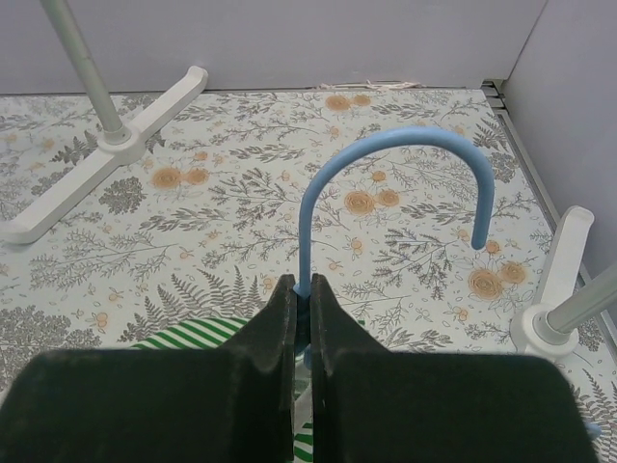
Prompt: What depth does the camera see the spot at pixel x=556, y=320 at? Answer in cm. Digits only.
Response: 36.3

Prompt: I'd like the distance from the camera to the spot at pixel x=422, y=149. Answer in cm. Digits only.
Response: 56.0

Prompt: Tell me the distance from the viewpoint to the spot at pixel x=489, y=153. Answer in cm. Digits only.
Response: 55.9

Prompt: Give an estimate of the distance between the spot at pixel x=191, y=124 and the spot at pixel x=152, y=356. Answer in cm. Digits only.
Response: 59.0

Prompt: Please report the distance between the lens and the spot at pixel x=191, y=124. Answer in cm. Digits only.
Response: 57.2

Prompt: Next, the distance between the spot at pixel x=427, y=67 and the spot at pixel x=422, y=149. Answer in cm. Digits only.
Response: 18.1

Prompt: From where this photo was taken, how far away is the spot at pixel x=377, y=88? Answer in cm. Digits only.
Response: 64.2

